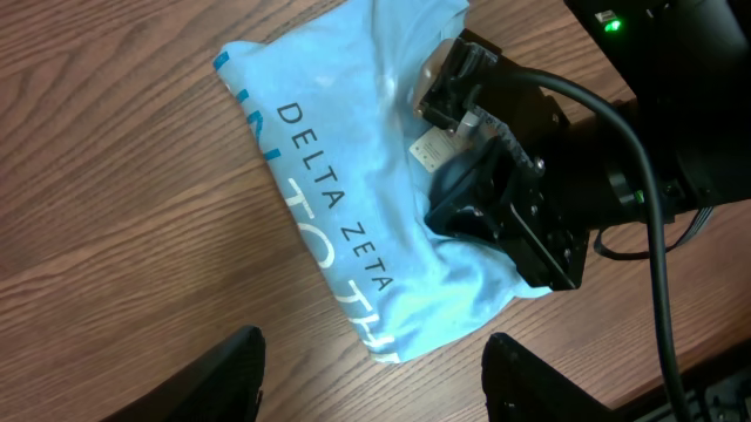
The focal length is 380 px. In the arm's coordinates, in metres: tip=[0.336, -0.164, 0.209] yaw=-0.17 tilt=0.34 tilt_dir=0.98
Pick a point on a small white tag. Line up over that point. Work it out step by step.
Small white tag: pixel (433, 149)
Going straight down, the gripper lands at: (339, 223)
Offset right in the picture ≈ 0.069 m
Offset up in the picture ≈ 0.053 m
Picture right, in the arm's axes = (cos(yaw), sin(yaw)) = (cos(-0.17), sin(-0.17)) = (0.986, -0.169)
Picture up, in the arm's axes = (-sin(yaw), cos(yaw)) = (0.169, 0.986)
Move = offset right · picture right + offset up · picture up = 0.069 · (0.986, -0.169) + 0.053 · (0.169, 0.986) = (0.077, 0.041) m
Goal = tip + move = (0.336, -0.164) + (0.077, 0.041) = (0.413, -0.123) m
Distance to move = √(0.077² + 0.041²) = 0.087 m
Lined up already (within 0.02 m)? 0.087 ≥ 0.02, so no
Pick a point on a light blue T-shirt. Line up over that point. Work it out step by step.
Light blue T-shirt: pixel (351, 152)
Going straight down, the gripper lands at: (339, 223)
Offset right in the picture ≈ 0.009 m
Offset up in the picture ≈ 0.050 m
Picture right, in the arm's axes = (cos(yaw), sin(yaw)) = (cos(-0.17), sin(-0.17)) = (0.986, -0.169)
Picture up, in the arm's axes = (-sin(yaw), cos(yaw)) = (0.169, 0.986)
Move = offset right · picture right + offset up · picture up = 0.009 · (0.986, -0.169) + 0.050 · (0.169, 0.986) = (0.017, 0.048) m
Goal = tip + move = (0.336, -0.164) + (0.017, 0.048) = (0.353, -0.116) m
Distance to move = √(0.017² + 0.048²) = 0.051 m
Lined up already (within 0.02 m)? 0.051 ≥ 0.02, so no
